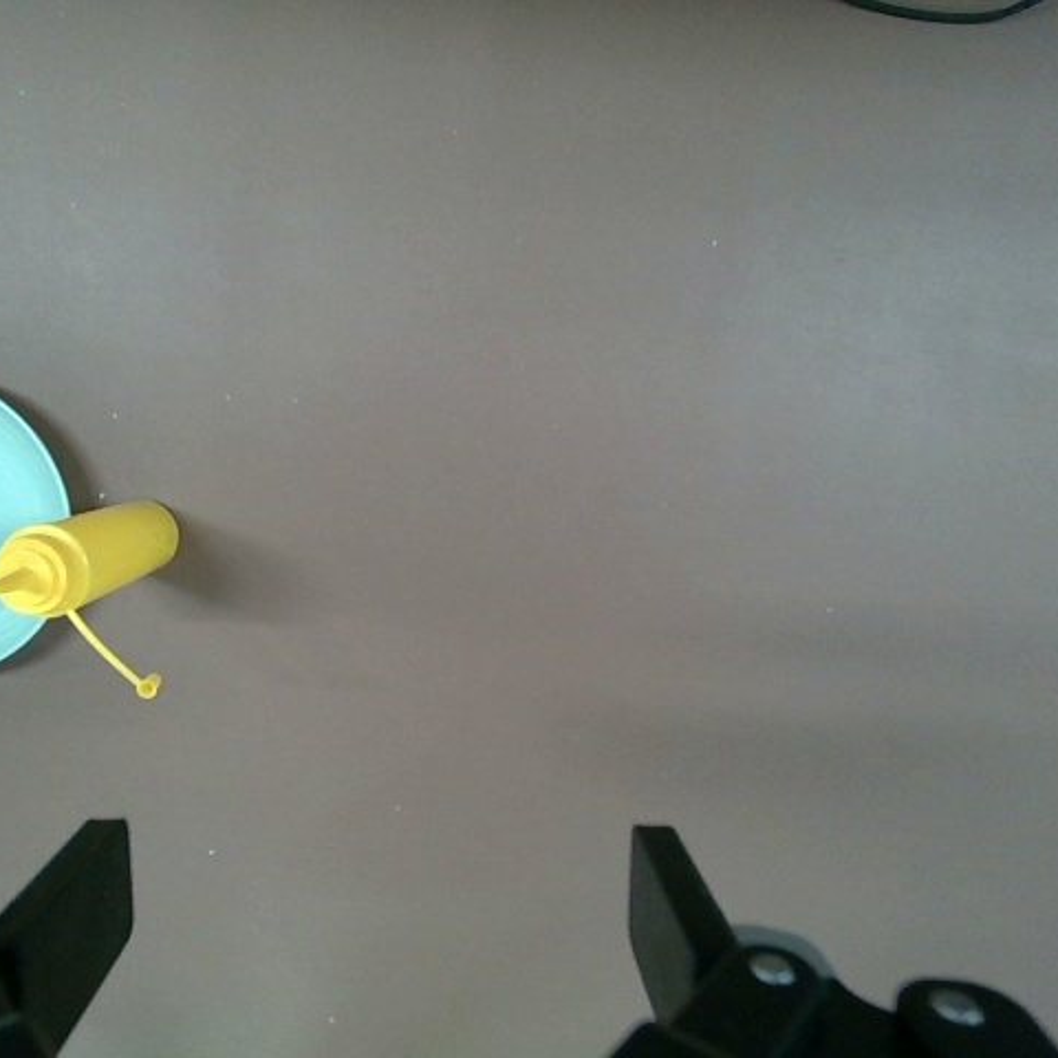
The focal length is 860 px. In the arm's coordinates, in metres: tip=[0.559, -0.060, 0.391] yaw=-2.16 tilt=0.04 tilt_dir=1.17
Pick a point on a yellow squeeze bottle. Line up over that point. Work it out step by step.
Yellow squeeze bottle: pixel (54, 567)
Going straight down, the gripper lands at: (442, 551)
Gap right in the picture: about -0.178 m
Gap up in the picture: about 0.017 m
Picture right, in the arm's axes = (cos(yaw), sin(yaw)) = (cos(-2.16), sin(-2.16)) = (-0.556, -0.831)
Picture up, in the arm's axes = (-sin(yaw), cos(yaw)) = (0.831, -0.556)
Move = gap right * picture right + gap up * picture up = -0.178 * (-0.556, -0.831) + 0.017 * (0.831, -0.556) = (0.113, 0.138) m
Target = tip + move = (0.559, -0.060) + (0.113, 0.138) = (0.672, 0.078) m
Length of the move = sqrt(0.113^2 + 0.138^2) = 0.178 m
Lined up already (within 0.02 m)? 0.178 >= 0.02, so no
